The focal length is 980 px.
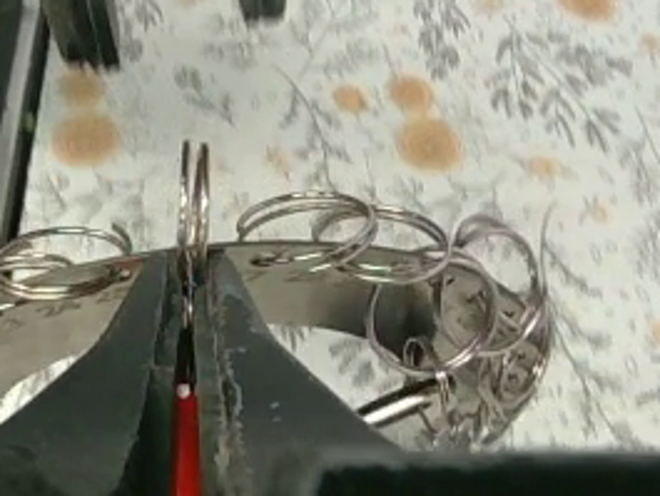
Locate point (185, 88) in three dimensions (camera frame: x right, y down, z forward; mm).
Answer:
(-88, -97, 585)

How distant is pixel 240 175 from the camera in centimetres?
55.6

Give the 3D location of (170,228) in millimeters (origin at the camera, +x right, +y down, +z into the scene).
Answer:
(-88, -11, 530)

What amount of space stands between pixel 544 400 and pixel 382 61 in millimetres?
233

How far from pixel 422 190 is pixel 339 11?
14.8 cm

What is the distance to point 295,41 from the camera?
0.62 metres

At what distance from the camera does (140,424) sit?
83mm

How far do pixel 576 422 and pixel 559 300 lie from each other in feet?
0.22

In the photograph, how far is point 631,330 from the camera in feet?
1.77

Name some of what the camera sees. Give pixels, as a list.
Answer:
- red key [185, 479]
- small split ring [193, 195]

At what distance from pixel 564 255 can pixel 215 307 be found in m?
0.46

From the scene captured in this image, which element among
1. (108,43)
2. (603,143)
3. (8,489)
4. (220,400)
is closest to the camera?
(8,489)

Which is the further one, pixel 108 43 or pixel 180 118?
pixel 180 118

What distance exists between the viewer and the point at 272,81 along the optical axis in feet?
1.96

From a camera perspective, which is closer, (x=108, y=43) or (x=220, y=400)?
(x=220, y=400)

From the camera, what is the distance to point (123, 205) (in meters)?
0.53

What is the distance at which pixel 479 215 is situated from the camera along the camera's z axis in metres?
0.56

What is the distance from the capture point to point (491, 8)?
659 mm
